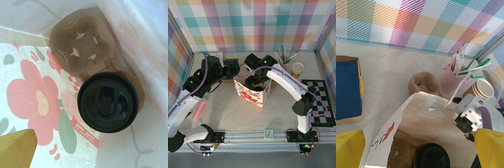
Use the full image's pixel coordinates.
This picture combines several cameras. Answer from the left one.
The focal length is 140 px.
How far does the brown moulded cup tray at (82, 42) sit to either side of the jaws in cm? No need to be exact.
left by 4
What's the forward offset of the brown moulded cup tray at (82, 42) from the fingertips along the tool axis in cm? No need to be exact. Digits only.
23
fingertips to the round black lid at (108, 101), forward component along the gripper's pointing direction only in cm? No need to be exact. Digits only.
9
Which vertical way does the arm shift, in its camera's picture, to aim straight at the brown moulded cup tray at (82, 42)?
up
